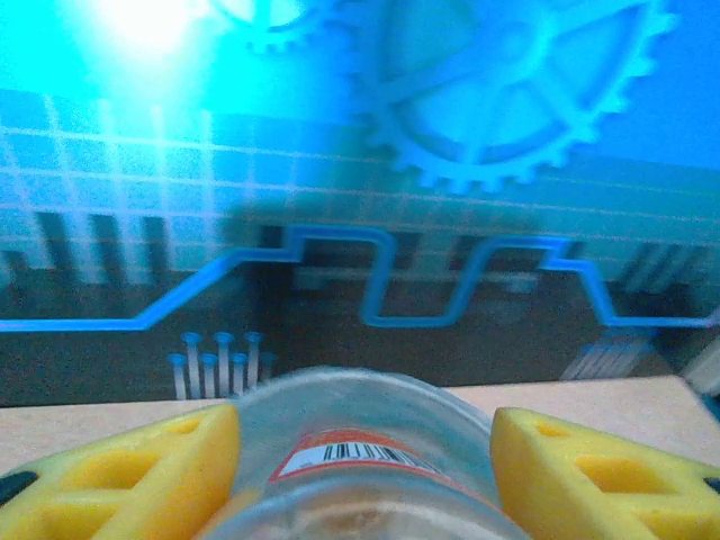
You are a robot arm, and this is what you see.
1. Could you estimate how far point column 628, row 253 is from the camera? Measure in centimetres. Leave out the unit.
56.0
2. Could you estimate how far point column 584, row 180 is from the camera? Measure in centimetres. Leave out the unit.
47.0
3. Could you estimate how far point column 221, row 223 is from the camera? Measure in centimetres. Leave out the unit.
42.4
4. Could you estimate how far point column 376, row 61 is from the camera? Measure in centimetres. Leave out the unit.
35.2
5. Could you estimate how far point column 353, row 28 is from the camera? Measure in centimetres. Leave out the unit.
33.3
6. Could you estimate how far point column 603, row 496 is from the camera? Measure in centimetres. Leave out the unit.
5.8
